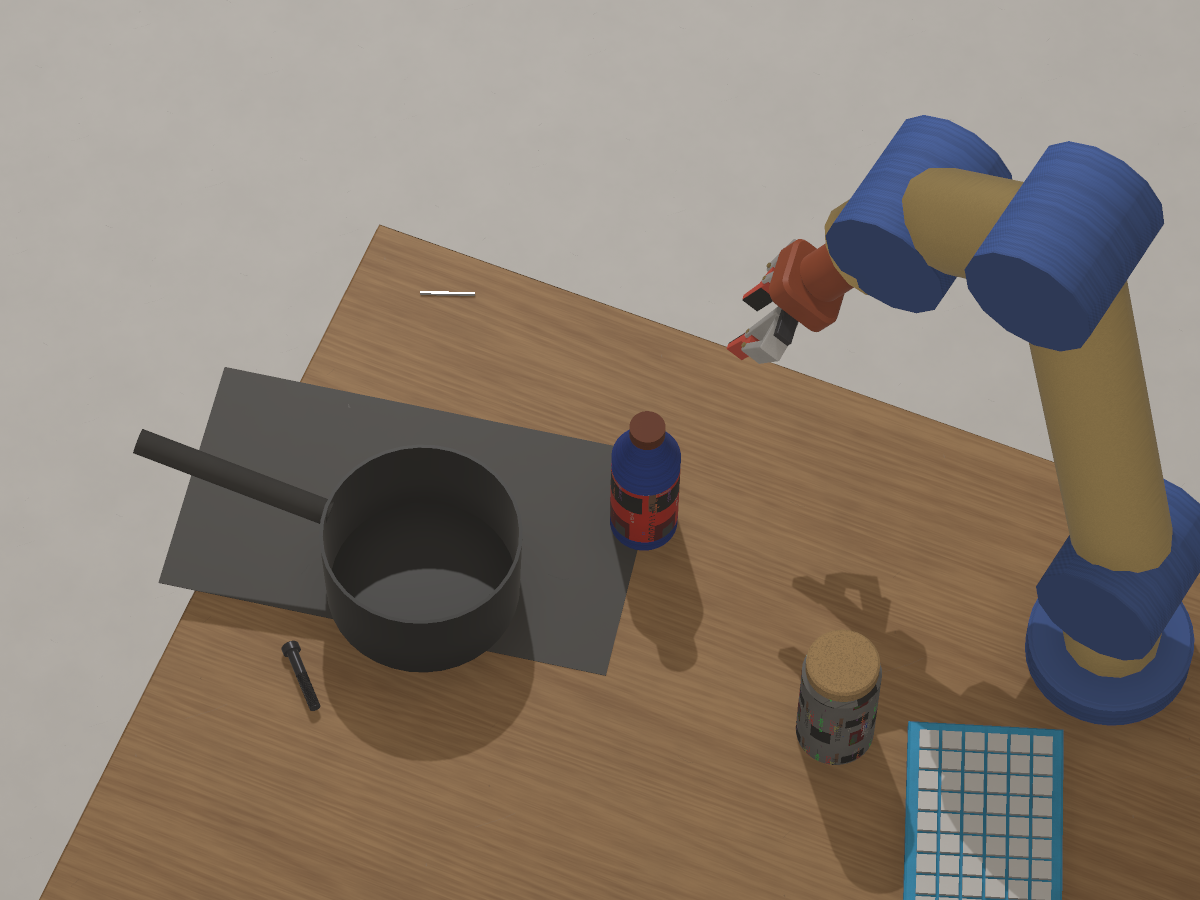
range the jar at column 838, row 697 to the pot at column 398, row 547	0.43 metres
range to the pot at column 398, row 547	4.10 metres
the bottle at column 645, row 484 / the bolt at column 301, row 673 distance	0.33 metres
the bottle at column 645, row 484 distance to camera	4.01 metres
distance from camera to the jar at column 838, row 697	3.90 metres
